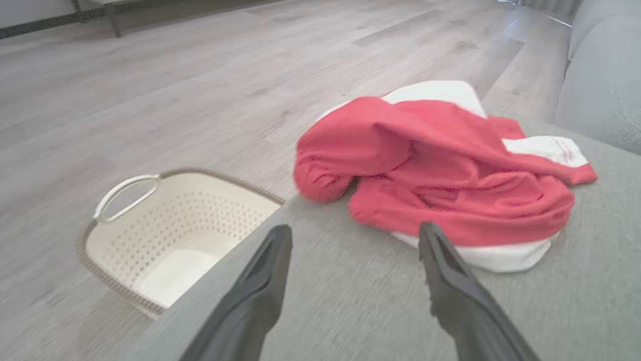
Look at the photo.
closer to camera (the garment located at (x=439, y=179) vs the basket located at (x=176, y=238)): The garment.
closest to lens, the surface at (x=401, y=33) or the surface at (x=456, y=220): The surface at (x=456, y=220).
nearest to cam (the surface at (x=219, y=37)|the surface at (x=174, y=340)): The surface at (x=174, y=340).
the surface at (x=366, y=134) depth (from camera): 196 mm.
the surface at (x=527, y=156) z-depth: 224 mm.
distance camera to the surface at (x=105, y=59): 1372 mm.
